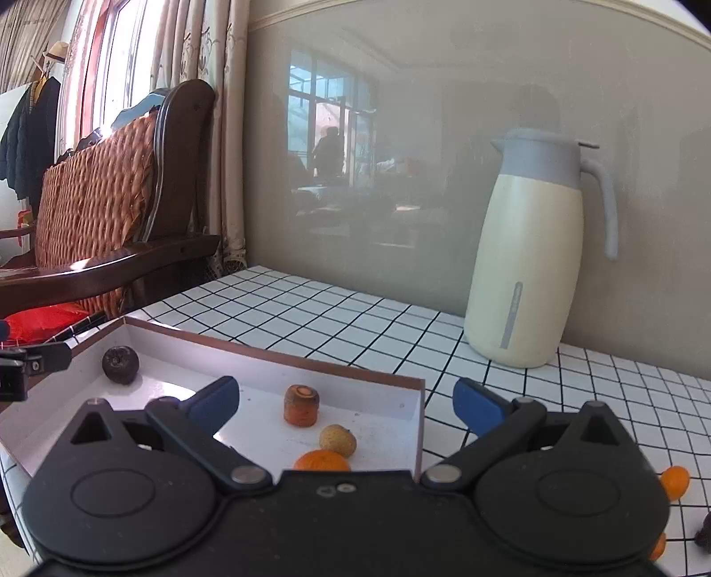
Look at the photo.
Estimate the distance from the camera to the surface at (x=297, y=43). Report lengths in cm. Tell me briefly. Depth: 48.9 cm.
Which is farther away in this picture, the surface at (x=528, y=321) or the surface at (x=116, y=148)? Tell me briefly. That would be the surface at (x=116, y=148).
Of the two, the surface at (x=190, y=99) and the surface at (x=290, y=408), which is closest to the camera? Tell me briefly. The surface at (x=290, y=408) is the nearer one.
How far is it from the surface at (x=290, y=408) over to the surface at (x=116, y=148)? Report lengths in cm. Tell me briefly. Roughly 76.6 cm in a straight line.
